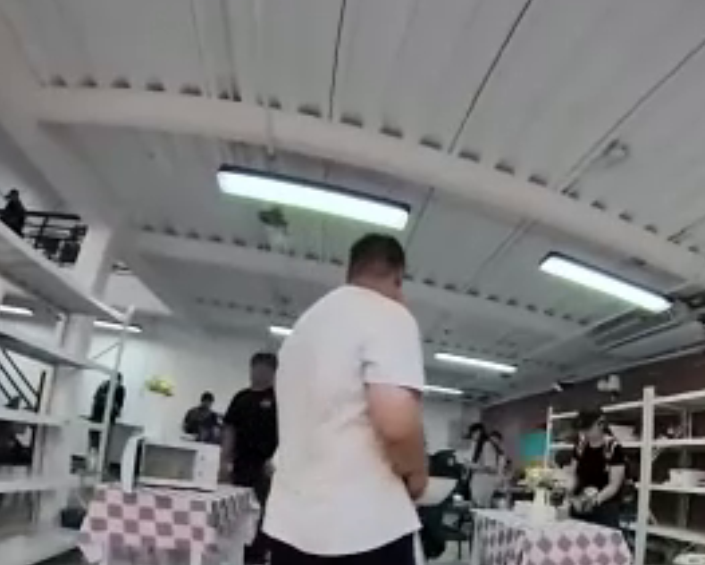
Q: Less than 100 cm between the lens and pixel column 703, row 314? Return a boolean.
A: false
Q: Pixel column 591, row 105 or pixel column 449, row 467: which one is nearer the camera?
A: pixel column 591, row 105
Q: is pixel column 690, row 145 closer than 80 cm to the camera
Return a boolean.
A: false
Q: Camera-to-pixel column 491, row 386 range? No need to be exact.
A: around 539 cm
Q: What is the distance between the camera and pixel column 574, row 402? No need to be exact.
A: around 479 cm
